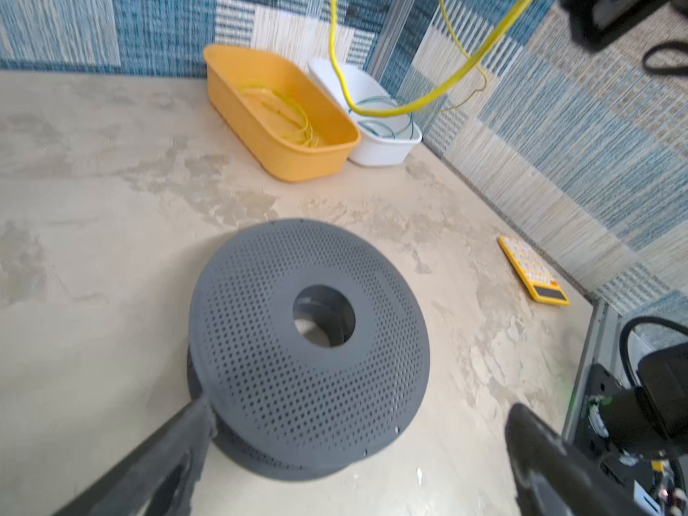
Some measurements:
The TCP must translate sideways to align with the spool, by 34 millimeters left.
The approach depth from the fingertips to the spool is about 102 millimeters.
